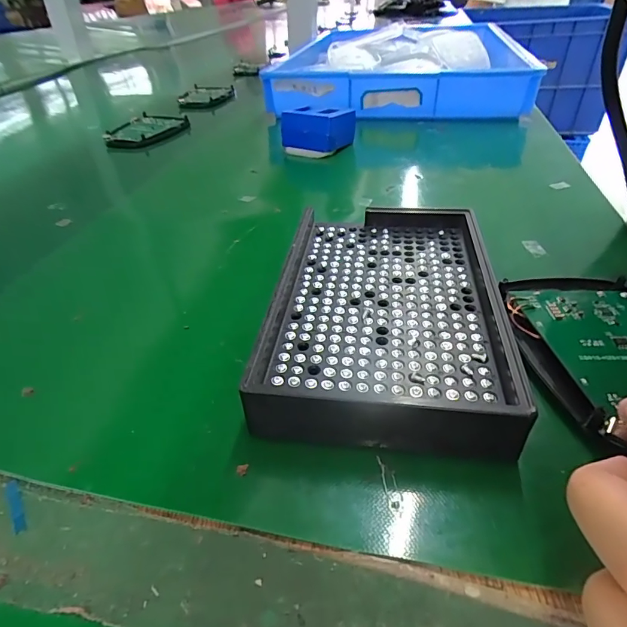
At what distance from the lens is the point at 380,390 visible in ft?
0.472

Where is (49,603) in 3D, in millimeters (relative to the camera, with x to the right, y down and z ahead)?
(-68, 75, 109)

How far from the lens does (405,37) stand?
2.151 feet

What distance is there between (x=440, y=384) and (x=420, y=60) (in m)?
0.578

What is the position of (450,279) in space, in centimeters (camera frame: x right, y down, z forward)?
(6.3, -1.6, 19.3)

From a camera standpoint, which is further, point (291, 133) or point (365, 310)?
point (291, 133)

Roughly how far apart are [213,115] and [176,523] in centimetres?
54.3

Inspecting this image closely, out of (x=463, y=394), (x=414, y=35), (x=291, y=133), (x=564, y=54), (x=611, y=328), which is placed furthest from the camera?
(x=564, y=54)

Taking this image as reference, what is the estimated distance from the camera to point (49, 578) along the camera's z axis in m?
0.115

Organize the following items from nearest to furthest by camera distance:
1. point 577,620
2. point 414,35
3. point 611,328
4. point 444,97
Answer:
1. point 577,620
2. point 611,328
3. point 444,97
4. point 414,35

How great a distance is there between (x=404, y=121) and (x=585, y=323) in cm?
35.3

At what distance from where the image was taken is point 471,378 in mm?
146

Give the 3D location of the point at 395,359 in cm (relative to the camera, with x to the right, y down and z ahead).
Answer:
(3.0, 1.7, 15.5)

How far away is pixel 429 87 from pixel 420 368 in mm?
371

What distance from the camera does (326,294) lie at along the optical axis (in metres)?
0.189

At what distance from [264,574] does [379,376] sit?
7.0 cm

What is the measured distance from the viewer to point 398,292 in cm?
18.7

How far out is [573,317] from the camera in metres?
0.180

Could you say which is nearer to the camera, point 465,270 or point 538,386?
point 538,386

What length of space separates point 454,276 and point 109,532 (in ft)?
0.543

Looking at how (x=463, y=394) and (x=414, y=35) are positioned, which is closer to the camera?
(x=463, y=394)

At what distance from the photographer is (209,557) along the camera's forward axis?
0.117 m

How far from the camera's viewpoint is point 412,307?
0.178m
